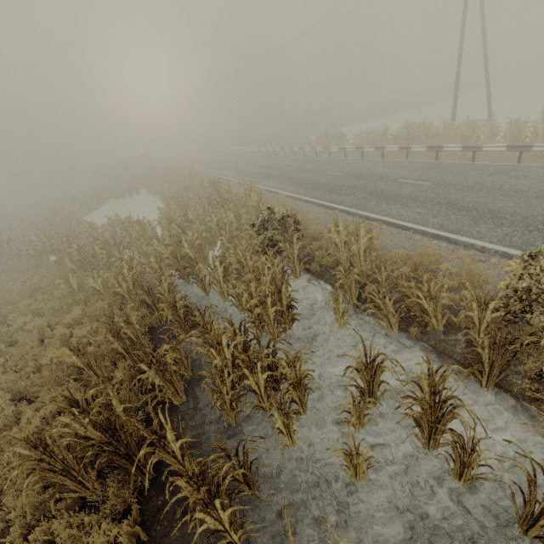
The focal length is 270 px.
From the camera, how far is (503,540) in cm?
341

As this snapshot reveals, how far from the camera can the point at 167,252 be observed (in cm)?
1050

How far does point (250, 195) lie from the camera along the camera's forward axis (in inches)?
530

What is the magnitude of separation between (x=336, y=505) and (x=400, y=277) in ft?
17.2

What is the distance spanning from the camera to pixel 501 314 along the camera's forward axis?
14.6ft

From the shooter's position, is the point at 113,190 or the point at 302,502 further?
the point at 113,190

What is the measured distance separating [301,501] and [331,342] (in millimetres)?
3248

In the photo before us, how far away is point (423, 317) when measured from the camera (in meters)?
5.84

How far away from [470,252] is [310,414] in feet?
21.0

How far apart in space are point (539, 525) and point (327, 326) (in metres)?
4.60

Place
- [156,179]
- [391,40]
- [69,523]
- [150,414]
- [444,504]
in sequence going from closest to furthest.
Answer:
1. [444,504]
2. [69,523]
3. [150,414]
4. [156,179]
5. [391,40]

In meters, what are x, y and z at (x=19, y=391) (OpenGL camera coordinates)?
(-6.84, -3.24, -7.38)

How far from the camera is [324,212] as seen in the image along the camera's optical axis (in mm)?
12938

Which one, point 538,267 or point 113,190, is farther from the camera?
point 113,190

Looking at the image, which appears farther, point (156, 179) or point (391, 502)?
point (156, 179)

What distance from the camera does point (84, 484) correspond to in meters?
4.64

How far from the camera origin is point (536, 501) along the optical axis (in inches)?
117

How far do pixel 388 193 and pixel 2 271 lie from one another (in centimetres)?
2312

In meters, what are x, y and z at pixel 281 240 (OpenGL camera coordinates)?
(0.31, 0.98, -8.63)

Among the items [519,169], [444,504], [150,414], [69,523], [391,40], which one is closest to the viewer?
[444,504]

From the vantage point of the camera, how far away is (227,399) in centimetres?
502

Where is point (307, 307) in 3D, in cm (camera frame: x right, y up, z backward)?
(104, -104, -802)
